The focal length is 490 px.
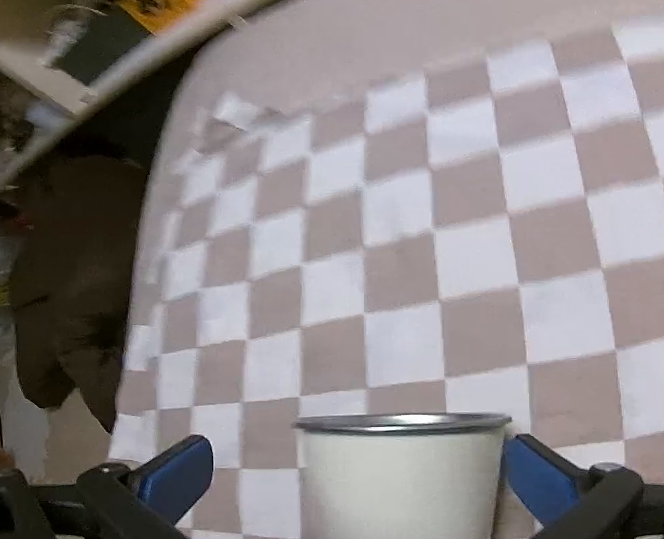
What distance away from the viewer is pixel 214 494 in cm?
26.2

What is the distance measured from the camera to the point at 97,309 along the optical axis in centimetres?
53.0

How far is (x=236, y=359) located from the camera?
0.942ft

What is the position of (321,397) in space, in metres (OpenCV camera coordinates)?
(-0.006, 0.065, 0.249)

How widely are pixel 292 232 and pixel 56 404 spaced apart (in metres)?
0.842

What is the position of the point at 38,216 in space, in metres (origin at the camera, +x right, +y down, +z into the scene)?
(-0.553, -0.111, 0.815)

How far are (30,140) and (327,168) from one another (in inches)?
33.34

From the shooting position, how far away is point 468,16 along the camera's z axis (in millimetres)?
352

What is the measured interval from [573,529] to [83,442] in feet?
3.039

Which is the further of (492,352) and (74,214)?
(74,214)

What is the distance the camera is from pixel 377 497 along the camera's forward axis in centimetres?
14.8

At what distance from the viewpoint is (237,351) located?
0.288 meters

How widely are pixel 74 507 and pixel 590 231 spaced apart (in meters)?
0.221

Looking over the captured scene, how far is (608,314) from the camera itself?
0.619 feet

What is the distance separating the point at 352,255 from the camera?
269 millimetres

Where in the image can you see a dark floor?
(74, 268)

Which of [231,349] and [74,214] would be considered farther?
[74,214]

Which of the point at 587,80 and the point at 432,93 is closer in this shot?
the point at 587,80
